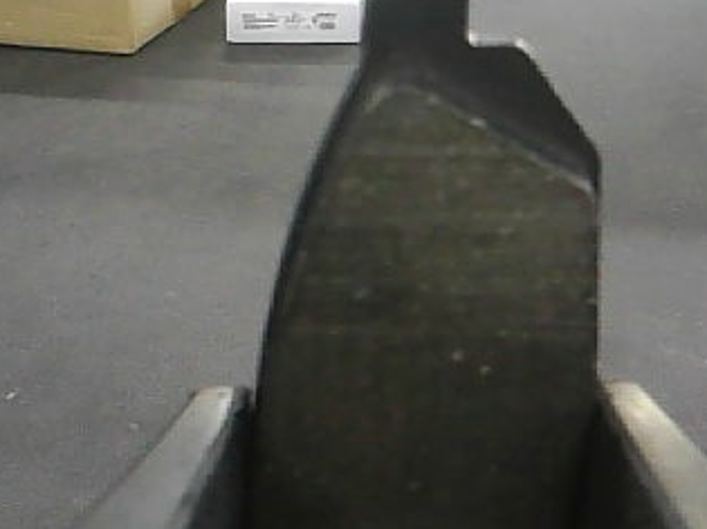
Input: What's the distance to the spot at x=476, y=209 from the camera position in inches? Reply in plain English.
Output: Close to 4.5 in.
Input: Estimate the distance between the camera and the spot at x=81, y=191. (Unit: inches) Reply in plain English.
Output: It's about 33.2 in away.
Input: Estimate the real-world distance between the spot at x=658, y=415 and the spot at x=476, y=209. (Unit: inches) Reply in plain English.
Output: Straight line: 1.1 in.
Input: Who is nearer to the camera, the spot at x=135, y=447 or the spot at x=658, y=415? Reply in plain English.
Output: The spot at x=658, y=415 is nearer.
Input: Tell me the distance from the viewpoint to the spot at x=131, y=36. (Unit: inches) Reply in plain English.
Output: Close to 42.8 in.
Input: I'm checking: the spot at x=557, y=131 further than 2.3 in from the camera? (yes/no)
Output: Yes
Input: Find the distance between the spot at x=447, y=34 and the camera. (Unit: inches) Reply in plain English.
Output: Approximately 4.6 in.
